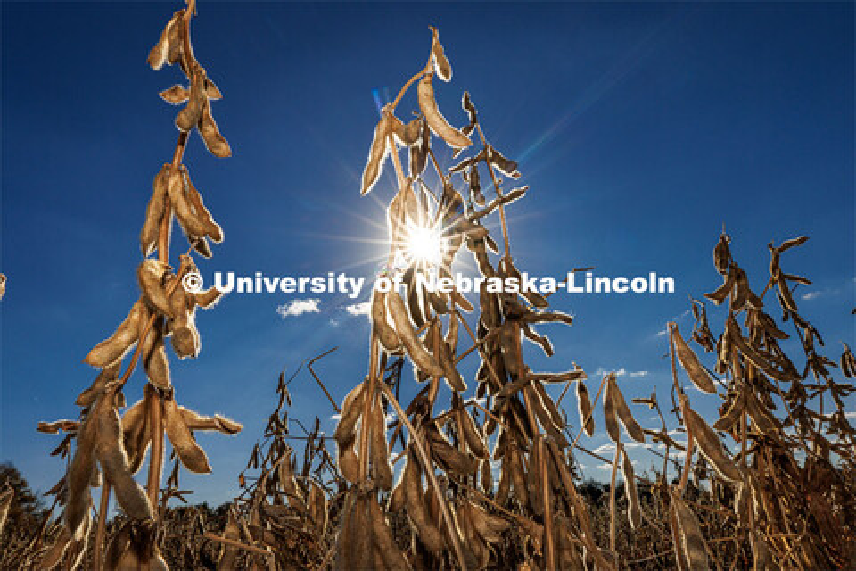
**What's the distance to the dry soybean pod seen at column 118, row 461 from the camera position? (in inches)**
Close to 11.5 inches.

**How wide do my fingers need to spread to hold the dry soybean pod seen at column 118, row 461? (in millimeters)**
About 11 millimeters.

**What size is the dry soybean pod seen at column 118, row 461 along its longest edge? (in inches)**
My estimate is 2.0 inches.

